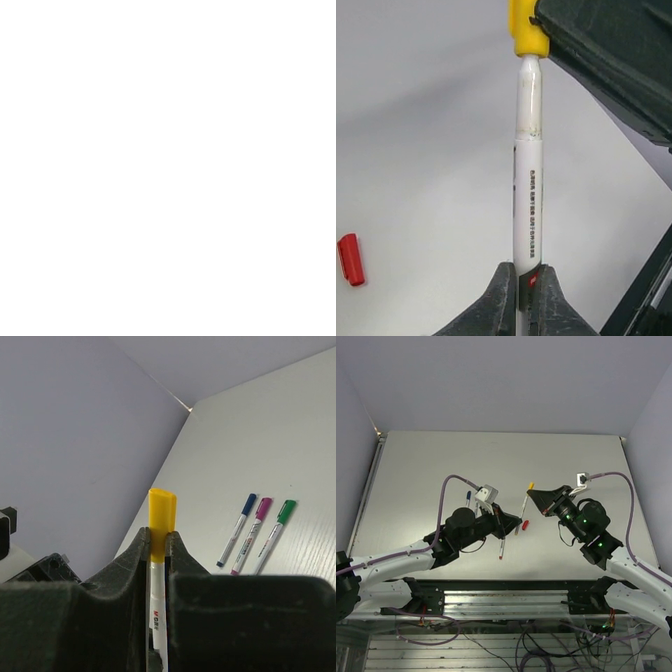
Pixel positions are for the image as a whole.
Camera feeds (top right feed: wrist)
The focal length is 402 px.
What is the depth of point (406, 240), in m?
0.354
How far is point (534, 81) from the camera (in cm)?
12.3
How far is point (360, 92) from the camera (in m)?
0.397
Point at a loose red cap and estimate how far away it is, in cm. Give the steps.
Location: (350, 259)
Edge pixels: (346, 234), (356, 285)
Size in the image = √((356 − 346)² + (285 − 234)²) = 52 px
Actual size ≈ 4.3 cm
Depth = focal length × actual size ÷ size in the image = 402 × 4.3 ÷ 52 = 33.2 cm
